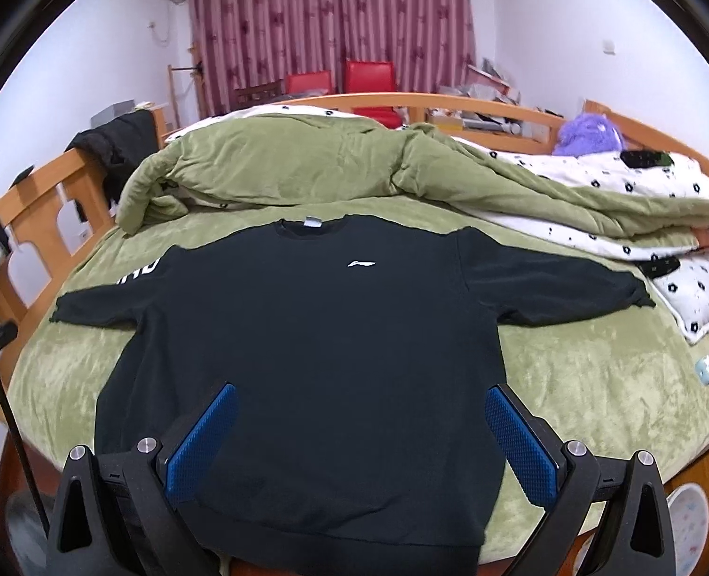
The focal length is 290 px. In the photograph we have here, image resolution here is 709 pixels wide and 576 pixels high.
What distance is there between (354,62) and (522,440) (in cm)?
244.1

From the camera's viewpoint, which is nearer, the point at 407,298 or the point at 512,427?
the point at 512,427

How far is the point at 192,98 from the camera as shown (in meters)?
1.951

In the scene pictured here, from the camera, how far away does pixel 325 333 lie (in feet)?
1.287

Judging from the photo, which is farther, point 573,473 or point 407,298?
point 407,298

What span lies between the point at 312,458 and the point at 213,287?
0.352m

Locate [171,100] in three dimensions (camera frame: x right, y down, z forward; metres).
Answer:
(-1.416, -1.469, 1.558)

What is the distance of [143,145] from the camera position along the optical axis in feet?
2.553

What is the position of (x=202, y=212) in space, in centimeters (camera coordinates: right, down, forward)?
(-46.9, -23.6, 78.7)

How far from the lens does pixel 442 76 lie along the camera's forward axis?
6.166ft

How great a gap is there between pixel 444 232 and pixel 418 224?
0.065 m

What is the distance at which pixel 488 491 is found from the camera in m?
0.203

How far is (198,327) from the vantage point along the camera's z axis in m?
0.408

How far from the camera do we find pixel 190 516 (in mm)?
194

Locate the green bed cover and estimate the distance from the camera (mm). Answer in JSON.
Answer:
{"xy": [592, 386], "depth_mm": 280}

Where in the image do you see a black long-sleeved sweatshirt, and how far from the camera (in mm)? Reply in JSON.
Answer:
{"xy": [319, 339], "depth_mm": 385}

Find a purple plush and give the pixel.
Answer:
(587, 132)

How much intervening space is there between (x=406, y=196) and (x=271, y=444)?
0.656m

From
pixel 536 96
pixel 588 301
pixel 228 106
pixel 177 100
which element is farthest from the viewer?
pixel 228 106

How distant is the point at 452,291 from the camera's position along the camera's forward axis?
0.432 m
